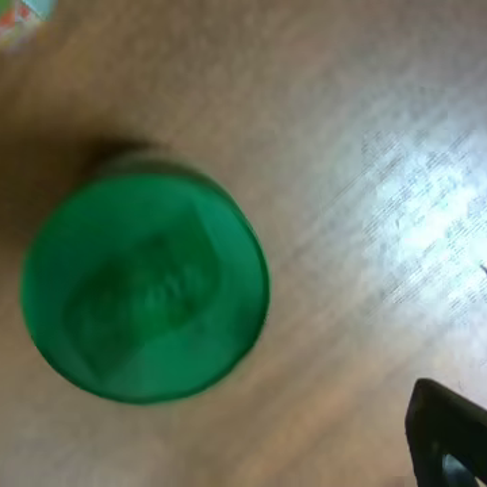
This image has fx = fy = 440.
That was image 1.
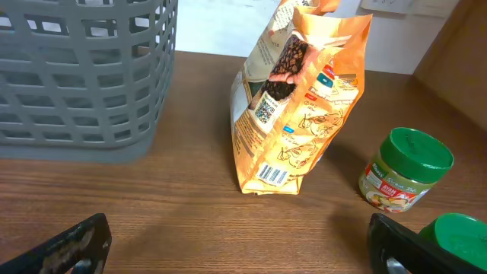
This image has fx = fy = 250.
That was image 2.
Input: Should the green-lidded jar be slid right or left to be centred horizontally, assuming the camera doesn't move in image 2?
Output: left
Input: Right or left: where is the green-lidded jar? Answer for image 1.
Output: left
